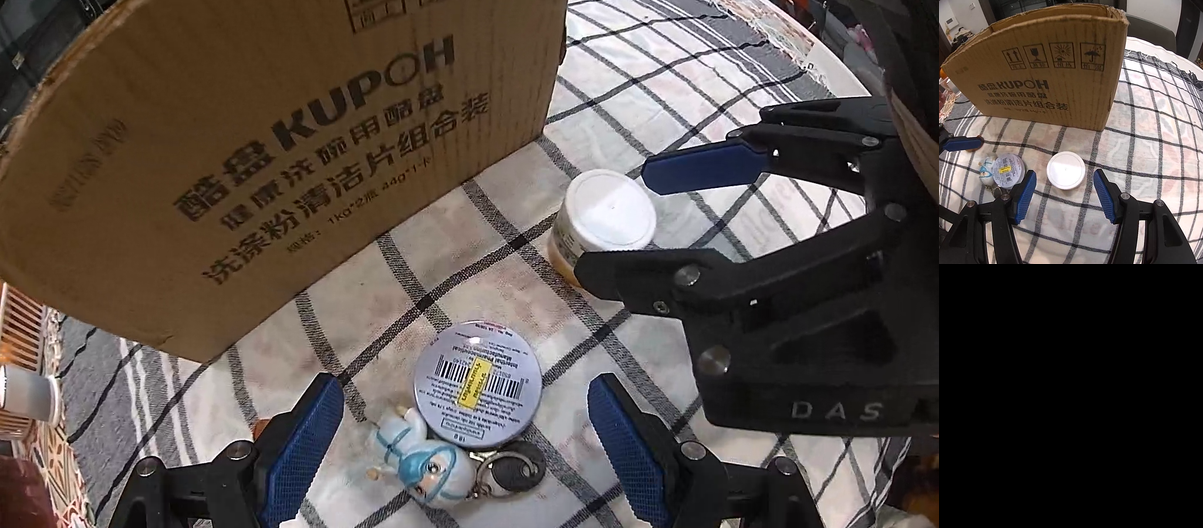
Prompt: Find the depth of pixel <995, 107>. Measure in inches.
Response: ~6.8 inches

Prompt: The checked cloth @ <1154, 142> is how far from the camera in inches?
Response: ~6.5 inches

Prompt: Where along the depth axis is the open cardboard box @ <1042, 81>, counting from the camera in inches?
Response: ~4.2 inches

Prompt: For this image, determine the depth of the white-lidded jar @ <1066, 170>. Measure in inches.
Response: ~4.7 inches

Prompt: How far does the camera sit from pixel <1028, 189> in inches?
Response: ~3.4 inches

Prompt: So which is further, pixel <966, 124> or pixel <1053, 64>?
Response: pixel <966, 124>

